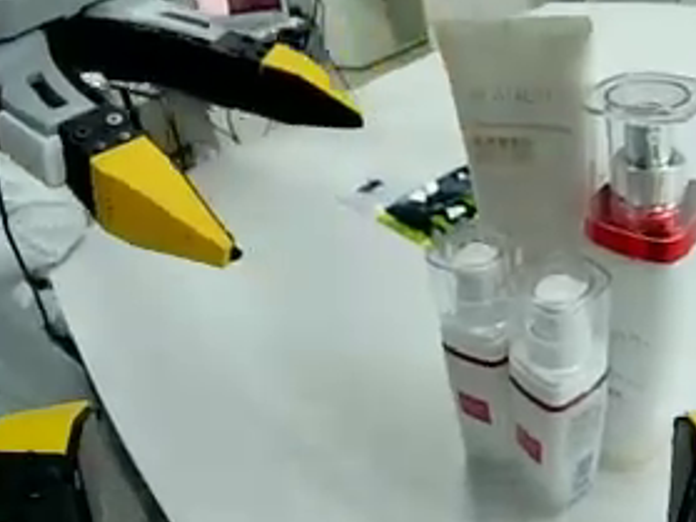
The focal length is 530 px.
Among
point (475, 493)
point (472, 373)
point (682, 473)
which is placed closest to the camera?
point (682, 473)

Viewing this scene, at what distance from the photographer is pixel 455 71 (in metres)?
0.18

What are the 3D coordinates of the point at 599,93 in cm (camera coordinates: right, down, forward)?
(7.9, -5.0, 14.5)

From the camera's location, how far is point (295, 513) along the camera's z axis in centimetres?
23.9

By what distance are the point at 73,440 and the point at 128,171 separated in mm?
82

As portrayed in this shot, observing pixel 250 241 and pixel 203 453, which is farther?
pixel 250 241

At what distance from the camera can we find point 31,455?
0.08 m

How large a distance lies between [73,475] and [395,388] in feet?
0.75

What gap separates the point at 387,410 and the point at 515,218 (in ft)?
0.45

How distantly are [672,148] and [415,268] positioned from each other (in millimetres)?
258

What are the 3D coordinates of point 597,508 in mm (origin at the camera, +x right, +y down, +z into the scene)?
(107, 114, 196)

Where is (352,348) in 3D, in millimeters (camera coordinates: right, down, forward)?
(3, 56, 330)

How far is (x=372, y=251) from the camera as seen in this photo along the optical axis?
16.35 inches

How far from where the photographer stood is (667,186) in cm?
13.6

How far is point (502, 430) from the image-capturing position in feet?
0.68

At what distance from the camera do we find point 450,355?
0.20 m

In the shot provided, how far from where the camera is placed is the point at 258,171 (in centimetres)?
62.1

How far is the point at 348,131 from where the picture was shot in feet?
2.16

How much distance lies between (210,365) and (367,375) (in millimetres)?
112

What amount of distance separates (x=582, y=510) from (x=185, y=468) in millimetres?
207

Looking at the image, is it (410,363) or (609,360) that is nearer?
(609,360)

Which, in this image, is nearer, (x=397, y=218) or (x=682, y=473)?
(x=682, y=473)

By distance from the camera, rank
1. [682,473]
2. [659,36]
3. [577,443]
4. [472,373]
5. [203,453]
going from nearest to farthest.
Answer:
[682,473] → [577,443] → [472,373] → [203,453] → [659,36]
